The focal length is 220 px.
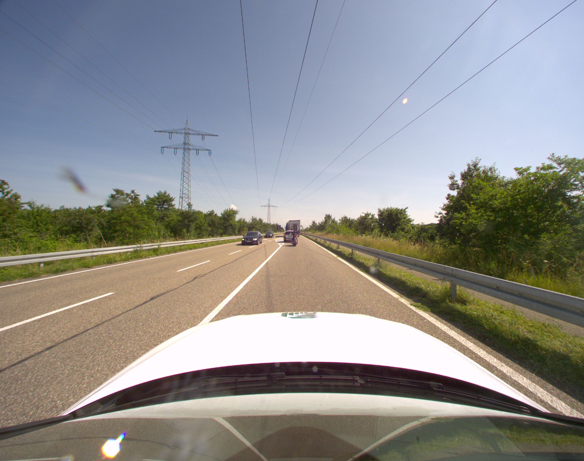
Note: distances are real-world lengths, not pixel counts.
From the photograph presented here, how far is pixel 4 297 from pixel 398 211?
3630 cm

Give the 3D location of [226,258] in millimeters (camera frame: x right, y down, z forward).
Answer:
(-3839, 1611, 11992)

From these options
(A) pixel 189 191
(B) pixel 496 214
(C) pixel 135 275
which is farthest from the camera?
(A) pixel 189 191

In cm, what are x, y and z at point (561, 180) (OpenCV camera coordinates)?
(917, -166, 755)

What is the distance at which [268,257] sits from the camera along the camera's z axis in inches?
490

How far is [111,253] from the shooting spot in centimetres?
1101

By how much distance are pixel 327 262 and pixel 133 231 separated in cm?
2079

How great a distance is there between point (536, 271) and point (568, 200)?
9.32ft

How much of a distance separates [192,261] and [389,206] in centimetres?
3300

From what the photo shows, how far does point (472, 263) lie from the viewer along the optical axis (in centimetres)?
816

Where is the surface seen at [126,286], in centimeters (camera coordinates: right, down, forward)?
(-474, 159, 609)

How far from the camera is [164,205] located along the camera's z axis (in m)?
56.1

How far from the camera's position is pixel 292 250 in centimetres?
1664

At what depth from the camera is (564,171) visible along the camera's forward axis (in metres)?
7.47

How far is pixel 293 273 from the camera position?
297 inches

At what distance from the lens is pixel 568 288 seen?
521cm

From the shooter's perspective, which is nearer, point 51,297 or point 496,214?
point 51,297

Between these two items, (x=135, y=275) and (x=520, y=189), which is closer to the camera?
(x=135, y=275)

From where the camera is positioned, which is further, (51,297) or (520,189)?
(520,189)

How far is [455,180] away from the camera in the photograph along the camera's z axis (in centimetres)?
1960

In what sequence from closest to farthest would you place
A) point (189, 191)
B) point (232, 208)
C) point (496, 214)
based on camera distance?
1. point (496, 214)
2. point (232, 208)
3. point (189, 191)

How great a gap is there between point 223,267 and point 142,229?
18.5 meters

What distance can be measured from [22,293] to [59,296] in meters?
1.40
